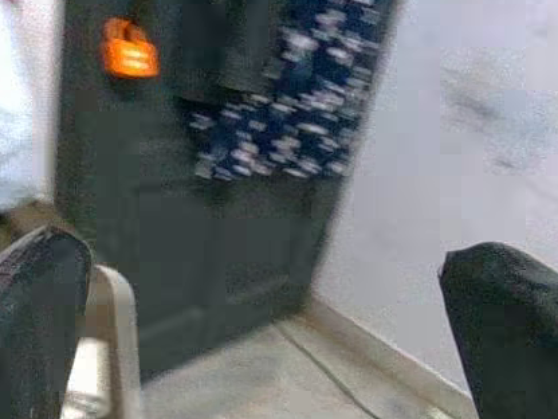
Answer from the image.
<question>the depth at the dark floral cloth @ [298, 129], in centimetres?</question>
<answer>105.8 cm.</answer>
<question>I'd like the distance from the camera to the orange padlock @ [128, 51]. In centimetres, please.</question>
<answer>78.6 cm.</answer>
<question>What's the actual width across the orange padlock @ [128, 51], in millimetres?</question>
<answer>75 mm.</answer>
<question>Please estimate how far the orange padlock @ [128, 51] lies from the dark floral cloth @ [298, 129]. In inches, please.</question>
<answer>15.6 in.</answer>
